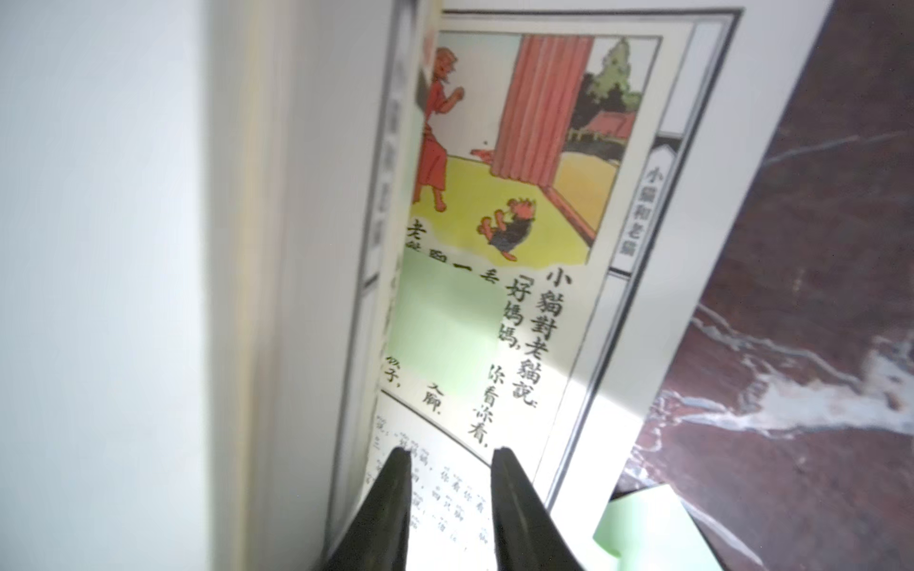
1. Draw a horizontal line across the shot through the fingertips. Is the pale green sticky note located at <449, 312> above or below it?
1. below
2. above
2.
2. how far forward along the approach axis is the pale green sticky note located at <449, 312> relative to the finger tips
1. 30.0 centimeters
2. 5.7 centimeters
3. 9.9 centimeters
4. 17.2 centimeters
2.
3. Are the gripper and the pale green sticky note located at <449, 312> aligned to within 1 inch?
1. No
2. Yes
2.
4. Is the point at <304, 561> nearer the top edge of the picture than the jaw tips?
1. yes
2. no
2.
